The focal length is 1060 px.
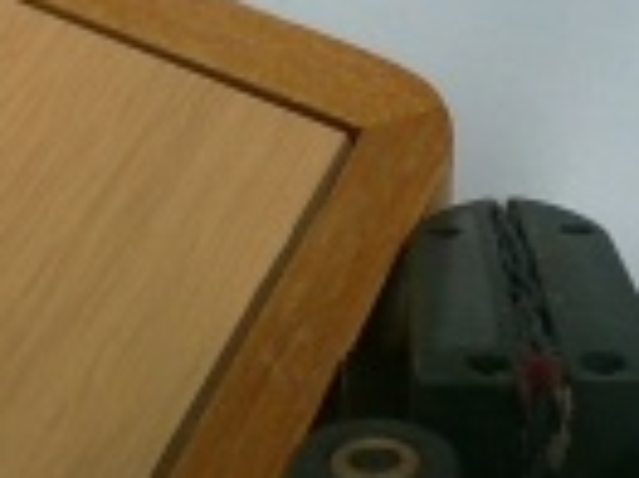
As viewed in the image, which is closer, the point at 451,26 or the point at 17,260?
the point at 17,260

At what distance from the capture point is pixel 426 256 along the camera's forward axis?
0.089 meters

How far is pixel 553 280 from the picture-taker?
0.084 m

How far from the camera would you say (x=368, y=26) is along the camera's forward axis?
134mm

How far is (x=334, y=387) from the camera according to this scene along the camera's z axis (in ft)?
0.282

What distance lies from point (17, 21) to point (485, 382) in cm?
6.5

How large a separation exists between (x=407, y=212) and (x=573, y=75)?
47 mm

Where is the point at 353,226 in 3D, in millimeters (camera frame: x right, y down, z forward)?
(3, -1, 94)

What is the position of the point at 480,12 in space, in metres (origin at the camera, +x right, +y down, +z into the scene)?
(0.021, -0.029, 0.133)

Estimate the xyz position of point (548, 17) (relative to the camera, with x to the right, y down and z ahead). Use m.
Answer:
(0.029, -0.028, 0.132)

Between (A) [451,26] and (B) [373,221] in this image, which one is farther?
(A) [451,26]

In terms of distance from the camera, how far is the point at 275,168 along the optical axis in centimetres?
10.1

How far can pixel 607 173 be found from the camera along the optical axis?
0.398 ft

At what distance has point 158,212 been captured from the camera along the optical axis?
10.0cm

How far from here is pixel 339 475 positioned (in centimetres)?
6.5

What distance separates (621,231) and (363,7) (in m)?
0.044

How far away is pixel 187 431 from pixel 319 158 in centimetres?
2.8

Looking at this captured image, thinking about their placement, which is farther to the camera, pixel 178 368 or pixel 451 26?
pixel 451 26

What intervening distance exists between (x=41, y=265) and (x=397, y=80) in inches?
1.49

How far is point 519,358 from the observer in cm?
7.4
